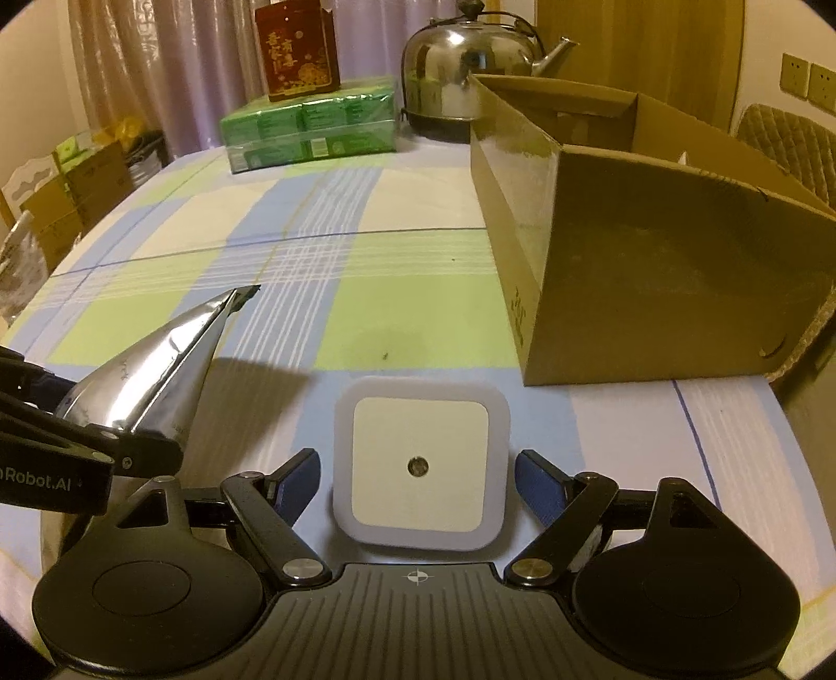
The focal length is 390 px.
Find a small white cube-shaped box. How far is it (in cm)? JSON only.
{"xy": [419, 449], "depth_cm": 11.8}
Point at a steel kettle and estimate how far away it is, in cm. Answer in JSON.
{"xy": [448, 51], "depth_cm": 44.5}
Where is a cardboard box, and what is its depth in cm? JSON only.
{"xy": [640, 265], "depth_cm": 14.5}
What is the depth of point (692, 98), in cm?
52.3
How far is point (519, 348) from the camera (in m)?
0.21
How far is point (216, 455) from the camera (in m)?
0.18
